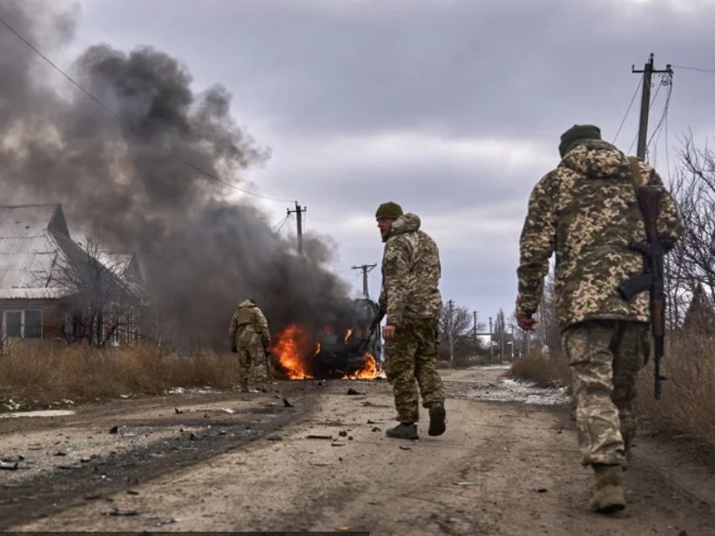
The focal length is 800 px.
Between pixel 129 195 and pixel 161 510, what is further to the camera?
pixel 129 195

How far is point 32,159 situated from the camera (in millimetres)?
23387

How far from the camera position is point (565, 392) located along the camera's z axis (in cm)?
1452

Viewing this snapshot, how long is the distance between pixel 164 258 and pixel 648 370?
1895 centimetres

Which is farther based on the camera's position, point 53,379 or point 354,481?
point 53,379

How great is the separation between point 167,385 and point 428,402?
8.70m

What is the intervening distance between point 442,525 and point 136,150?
2365cm

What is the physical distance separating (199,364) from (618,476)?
13016mm

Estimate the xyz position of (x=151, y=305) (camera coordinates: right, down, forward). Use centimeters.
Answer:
(-647, 119, 2496)

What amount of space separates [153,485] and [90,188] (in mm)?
22877

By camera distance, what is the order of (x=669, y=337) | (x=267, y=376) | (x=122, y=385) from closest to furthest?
(x=669, y=337)
(x=122, y=385)
(x=267, y=376)

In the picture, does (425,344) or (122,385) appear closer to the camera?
(425,344)

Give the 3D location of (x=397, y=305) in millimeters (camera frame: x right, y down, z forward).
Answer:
(332, 315, 6653)

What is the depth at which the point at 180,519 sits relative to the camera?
3.36 m

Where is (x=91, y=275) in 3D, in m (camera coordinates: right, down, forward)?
(-7.98, 0.22, 23.76)

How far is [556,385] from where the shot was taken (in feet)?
57.6

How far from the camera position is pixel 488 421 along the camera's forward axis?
28.9 ft

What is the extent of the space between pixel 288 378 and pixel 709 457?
1871 centimetres

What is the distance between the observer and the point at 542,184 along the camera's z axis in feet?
15.3

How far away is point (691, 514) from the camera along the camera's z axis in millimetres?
4023

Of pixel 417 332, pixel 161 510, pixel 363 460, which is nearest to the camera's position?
pixel 161 510

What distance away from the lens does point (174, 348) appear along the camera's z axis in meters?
20.1

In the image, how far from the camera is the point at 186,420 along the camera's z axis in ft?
26.6
